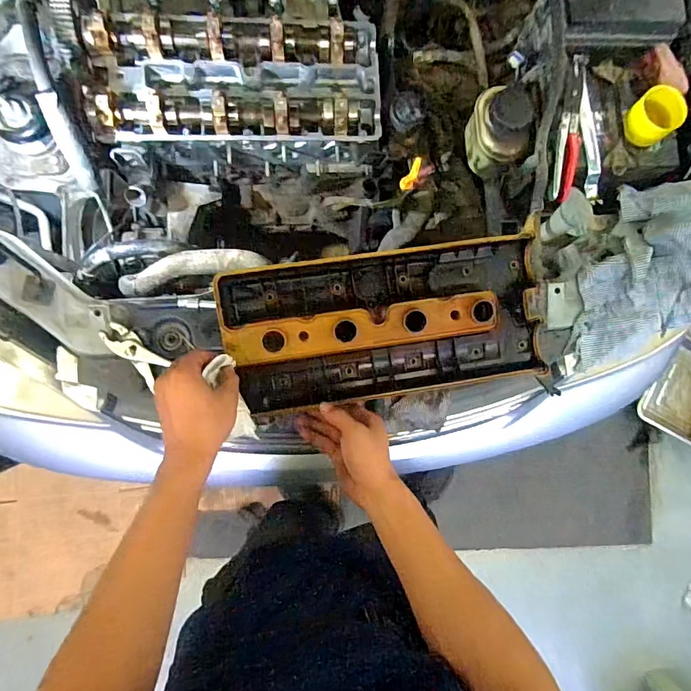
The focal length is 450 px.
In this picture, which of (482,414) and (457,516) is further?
(457,516)

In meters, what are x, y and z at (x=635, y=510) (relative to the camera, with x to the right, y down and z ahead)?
(1.001, 0.568, 1.500)

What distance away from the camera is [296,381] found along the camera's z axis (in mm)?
629

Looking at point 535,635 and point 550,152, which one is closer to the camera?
point 550,152

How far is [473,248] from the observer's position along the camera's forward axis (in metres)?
0.620

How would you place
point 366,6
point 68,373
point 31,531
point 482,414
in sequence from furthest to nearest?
point 31,531
point 366,6
point 482,414
point 68,373

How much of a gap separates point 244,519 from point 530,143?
1.227 meters

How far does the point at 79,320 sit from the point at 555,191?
2.400 ft

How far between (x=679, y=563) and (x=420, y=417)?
146.8 cm

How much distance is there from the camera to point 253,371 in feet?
2.022

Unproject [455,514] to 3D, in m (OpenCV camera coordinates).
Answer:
(0.366, 0.560, 1.459)

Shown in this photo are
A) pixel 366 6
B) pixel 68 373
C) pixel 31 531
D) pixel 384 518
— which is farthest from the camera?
pixel 31 531

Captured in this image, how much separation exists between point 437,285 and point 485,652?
0.433m

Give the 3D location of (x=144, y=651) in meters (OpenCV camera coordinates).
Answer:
(-0.168, 0.257, 0.376)

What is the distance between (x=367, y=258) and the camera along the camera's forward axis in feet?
2.044

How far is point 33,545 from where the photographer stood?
53.26 inches

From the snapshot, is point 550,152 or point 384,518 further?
point 550,152

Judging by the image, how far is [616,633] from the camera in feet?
4.631

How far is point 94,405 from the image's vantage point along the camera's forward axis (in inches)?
26.30

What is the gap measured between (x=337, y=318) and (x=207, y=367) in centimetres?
17.1

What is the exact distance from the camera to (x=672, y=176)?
0.737 meters

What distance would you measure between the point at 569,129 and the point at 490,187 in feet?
0.462

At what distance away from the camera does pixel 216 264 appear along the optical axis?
0.735 meters
